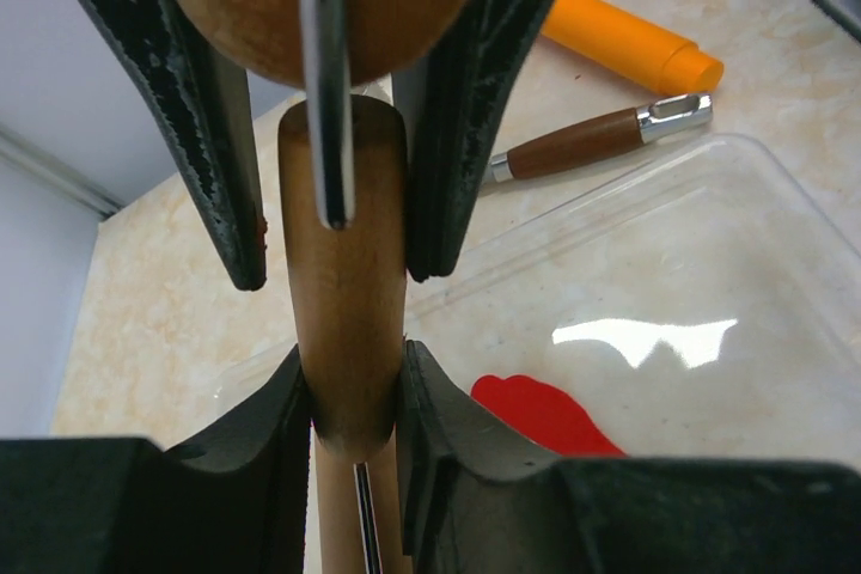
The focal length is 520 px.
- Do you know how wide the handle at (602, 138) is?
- 2.5 centimetres.
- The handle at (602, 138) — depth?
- 30.3 centimetres.
